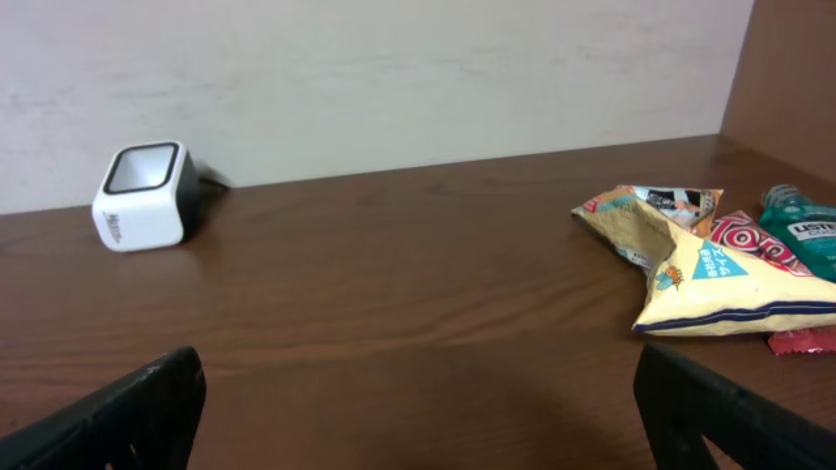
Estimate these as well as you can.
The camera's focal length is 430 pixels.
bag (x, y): (692, 261)
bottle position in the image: (803, 229)
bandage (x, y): Not in this picture.
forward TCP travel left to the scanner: 32.8 centimetres.
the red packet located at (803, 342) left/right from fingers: Right: 26.4 centimetres.
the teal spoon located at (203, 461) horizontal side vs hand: No teal spoon in this image.
